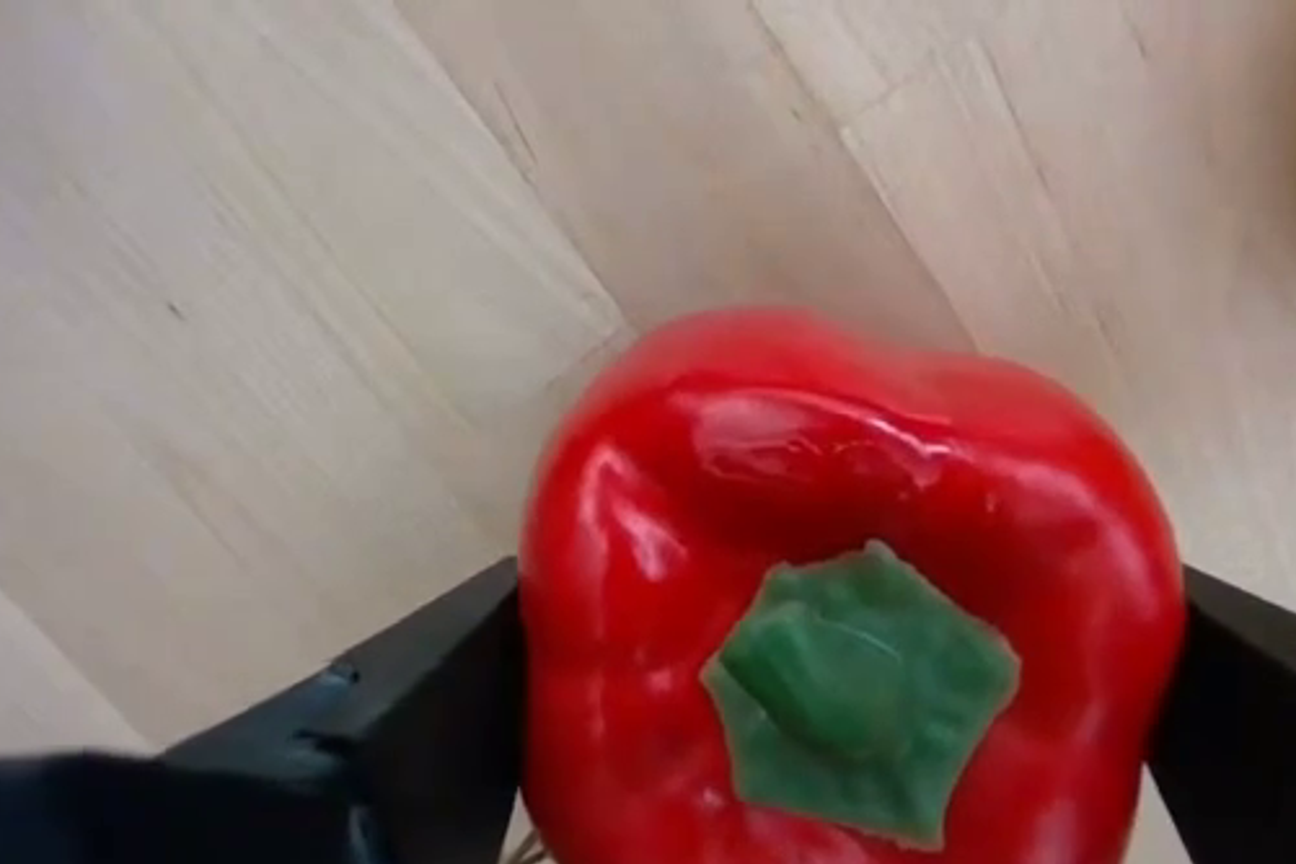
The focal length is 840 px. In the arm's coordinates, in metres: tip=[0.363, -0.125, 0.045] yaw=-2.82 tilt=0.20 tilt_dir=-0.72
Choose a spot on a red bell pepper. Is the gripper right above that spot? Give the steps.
Red bell pepper: pixel (849, 622)
Going straight down, the gripper lands at: (824, 607)
Gap right in the image: about 0.002 m
Gap up in the image: about 0.009 m
Image right, in the arm's axes = (cos(yaw), sin(yaw)) = (cos(-2.82), sin(-2.82)) = (-0.949, -0.316)
Image up, in the arm's axes = (-sin(yaw), cos(yaw)) = (0.316, -0.949)
Move = gap right * image right + gap up * image up = 0.002 * (-0.949, -0.316) + 0.009 * (0.316, -0.949) = (0.001, -0.009) m
Target = tip + move = (0.363, -0.125) + (0.001, -0.009) = (0.364, -0.134) m
Length of the move = sqrt(0.001^2 + (-0.009)^2) = 0.009 m
Lined up (within 0.02 m)? 0.009 < 0.02, so yes
